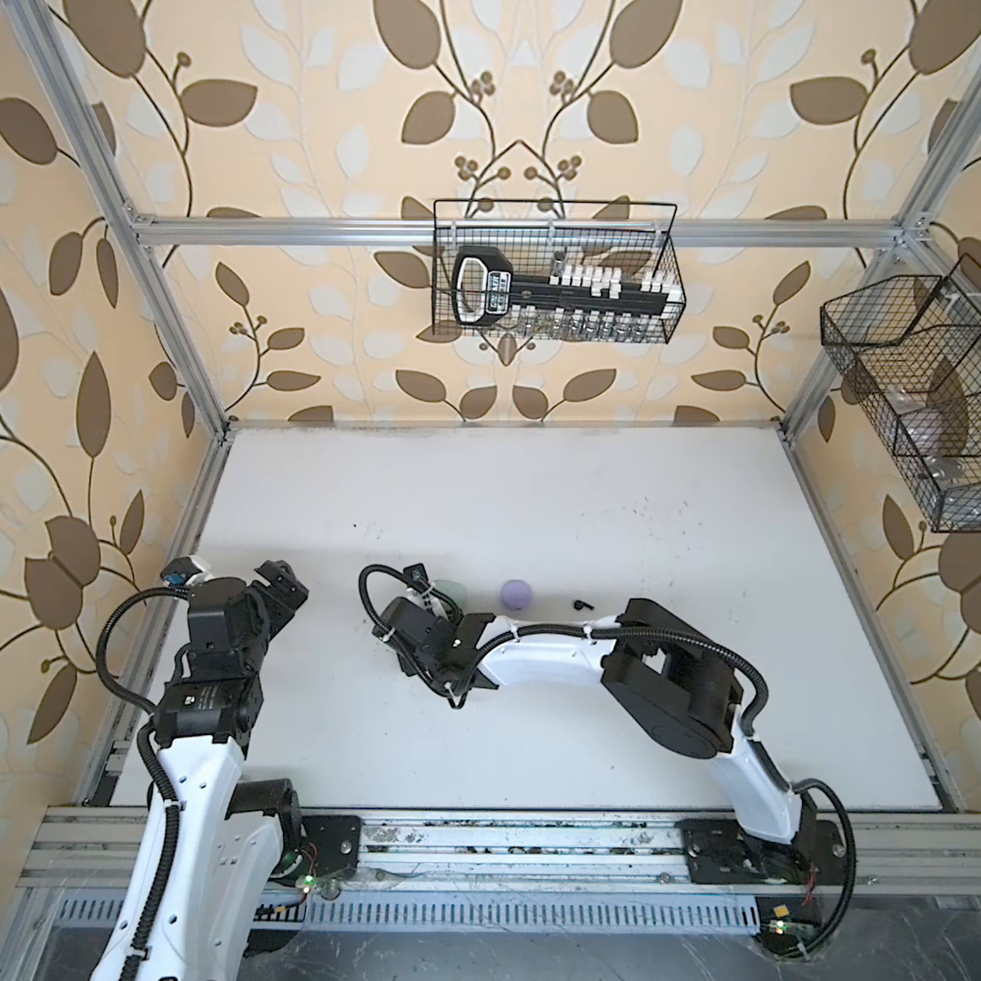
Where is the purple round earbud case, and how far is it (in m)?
(515, 594), 0.973 m
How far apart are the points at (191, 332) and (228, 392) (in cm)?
15.0
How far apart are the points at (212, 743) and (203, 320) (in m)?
0.81
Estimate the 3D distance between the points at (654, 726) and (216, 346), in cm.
100.2
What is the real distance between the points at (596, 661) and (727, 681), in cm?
12.2
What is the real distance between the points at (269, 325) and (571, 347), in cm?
55.4
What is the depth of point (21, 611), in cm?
74.2
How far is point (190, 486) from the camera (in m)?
1.19
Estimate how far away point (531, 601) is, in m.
0.98
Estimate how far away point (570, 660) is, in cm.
56.6
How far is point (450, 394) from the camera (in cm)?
121.4
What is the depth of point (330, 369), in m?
1.15
